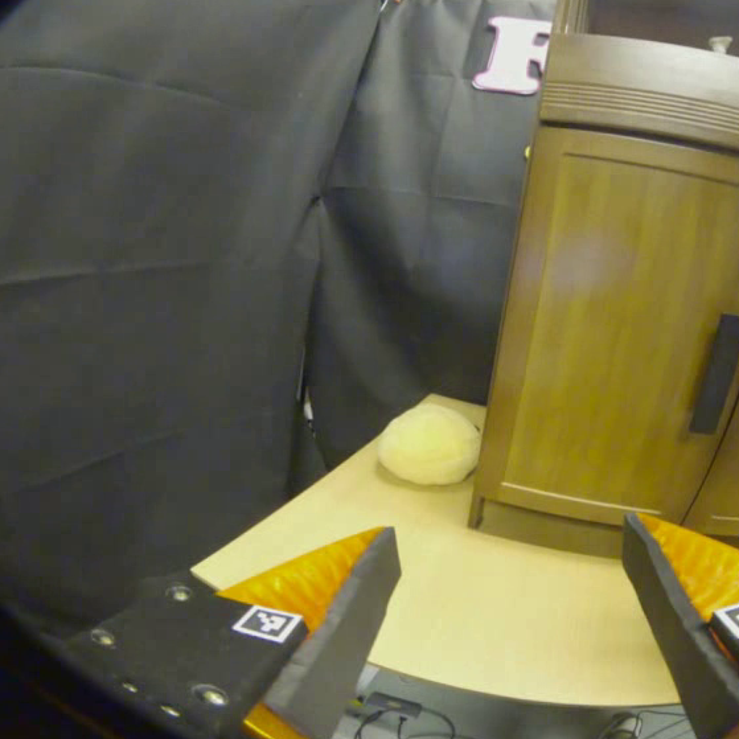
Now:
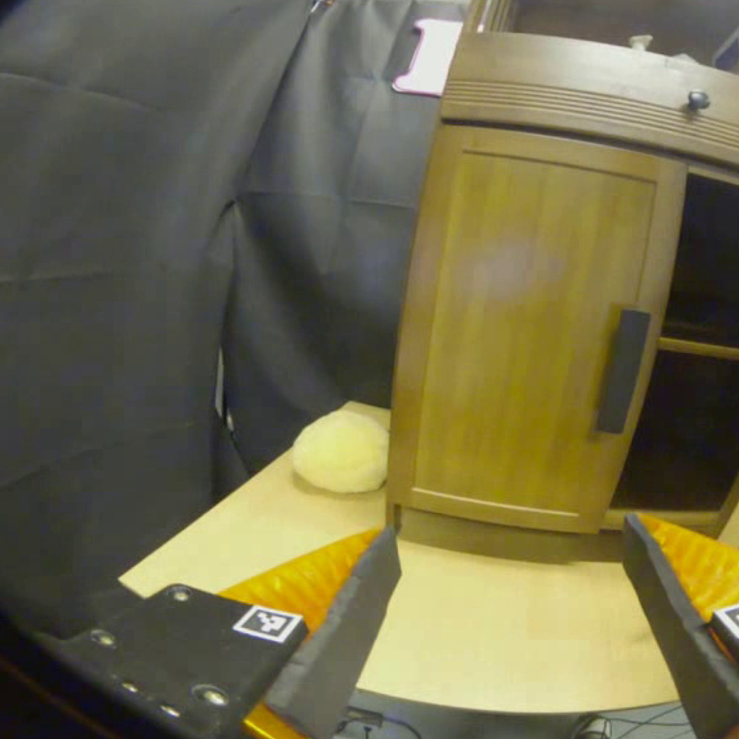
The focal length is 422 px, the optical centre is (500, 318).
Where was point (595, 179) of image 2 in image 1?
[692, 183]
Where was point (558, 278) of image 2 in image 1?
[657, 280]
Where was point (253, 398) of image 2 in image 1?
[337, 390]
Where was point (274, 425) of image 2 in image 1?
[359, 417]
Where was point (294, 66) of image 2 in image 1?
[370, 63]
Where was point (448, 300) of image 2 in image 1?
[550, 300]
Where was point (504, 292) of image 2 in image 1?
[605, 293]
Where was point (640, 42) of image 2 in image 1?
[720, 45]
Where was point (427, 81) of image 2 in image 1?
[507, 79]
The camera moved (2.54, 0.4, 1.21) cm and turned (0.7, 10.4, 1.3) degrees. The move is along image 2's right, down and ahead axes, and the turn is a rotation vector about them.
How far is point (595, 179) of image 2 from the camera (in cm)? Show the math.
In image 1: (692, 183)
Lens distortion: too large to triangulate
Estimated depth ≈ 41.2 cm
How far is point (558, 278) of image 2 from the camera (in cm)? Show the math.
In image 1: (657, 280)
Lens distortion: too large to triangulate
Estimated depth ≈ 43.0 cm
